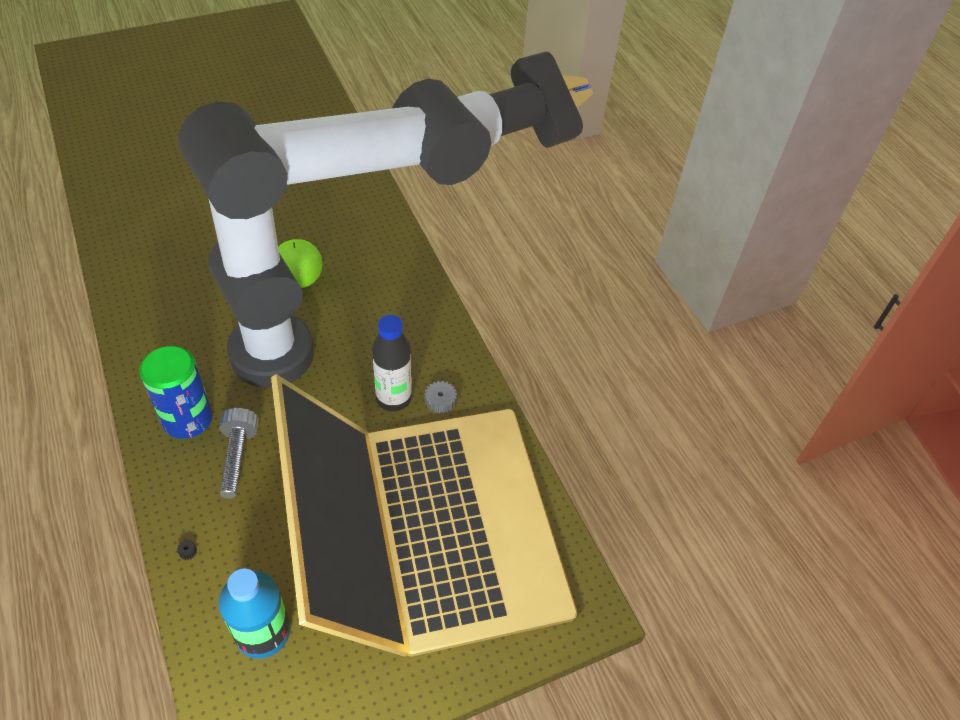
1. Check whether the distance from the camera to the bolt at pixel (237,434) is below 60 cm. Return a boolean.
false
2. For this image, determine the depth of the bottle at pixel (392,365).
about 109.4 cm
3. please estimate depth for the gear at pixel (187,550)
about 102.3 cm
4. Depth-wise, point (234,613) or point (406,392): which comes first?
point (234,613)
5. How far is point (155,516) from where the picture was taken?
about 106.2 cm
6. Point (511,596) — depth?
about 101.0 cm
